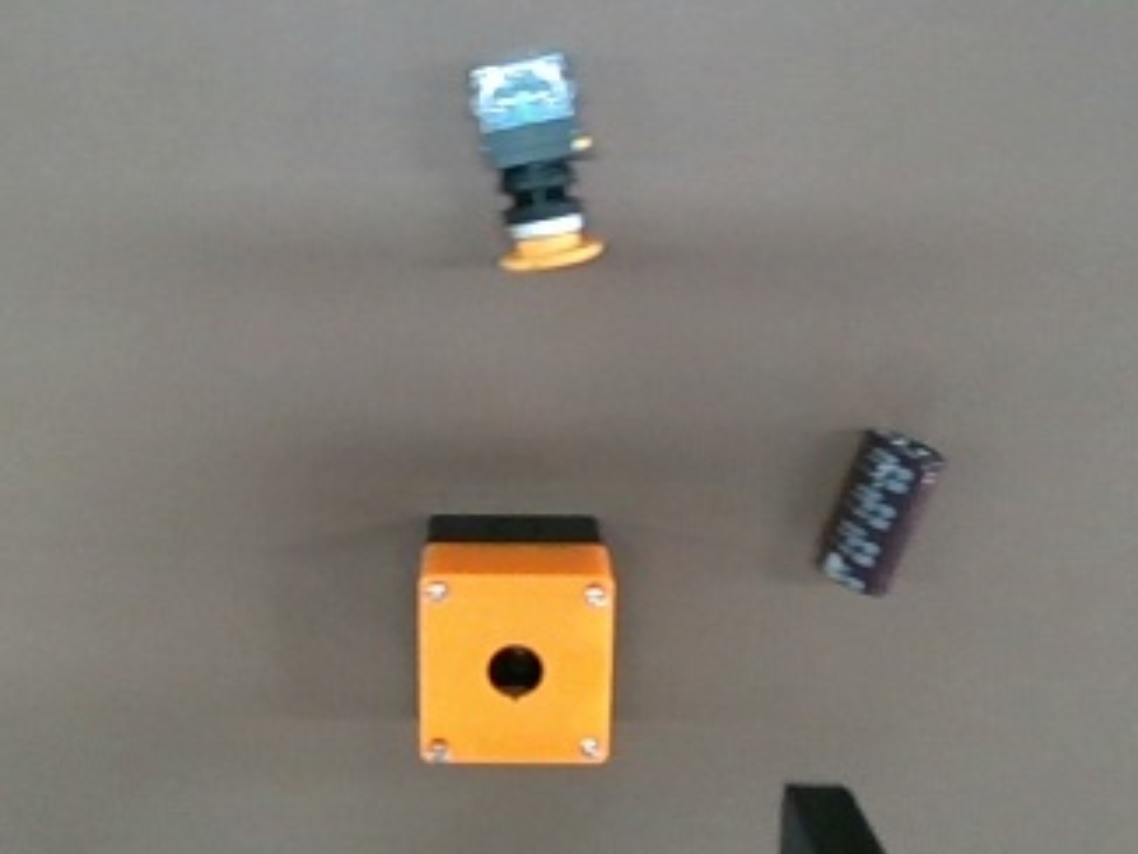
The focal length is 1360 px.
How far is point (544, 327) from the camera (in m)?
0.54
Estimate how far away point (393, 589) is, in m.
0.57
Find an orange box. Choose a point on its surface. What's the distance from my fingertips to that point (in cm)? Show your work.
Where the fingertips would meet: at (395, 817), depth ≈ 16.4 cm
Orange box: at (519, 589), depth ≈ 50.6 cm
Ahead = object depth - fingertip depth = 50.6 - 16.4 = 34.2 cm
Right of the fingertips ≈ 2.4 cm
Down from the fingertips ≈ 3.9 cm
Distance = √(ahead² + right² + down²) = √(34.2² + 2.4² + 3.9²) = 34.5 cm
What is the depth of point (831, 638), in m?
0.57
